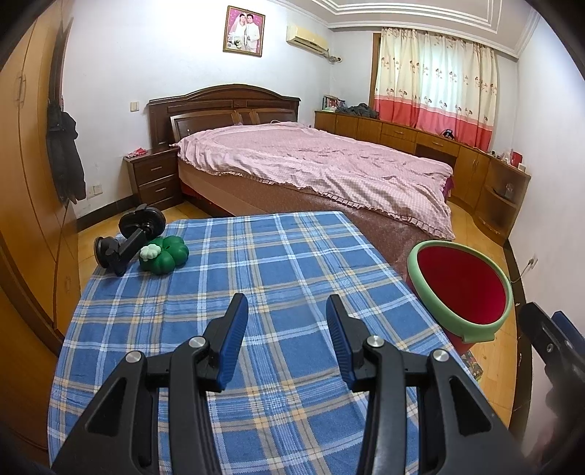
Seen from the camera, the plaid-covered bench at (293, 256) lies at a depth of 400 mm.
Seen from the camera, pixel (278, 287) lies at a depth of 333 mm.
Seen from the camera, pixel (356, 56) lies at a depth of 2643 mm.
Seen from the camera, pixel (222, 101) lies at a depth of 2000 mm.
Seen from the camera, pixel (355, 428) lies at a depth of 160 mm.
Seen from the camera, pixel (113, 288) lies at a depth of 291 mm.
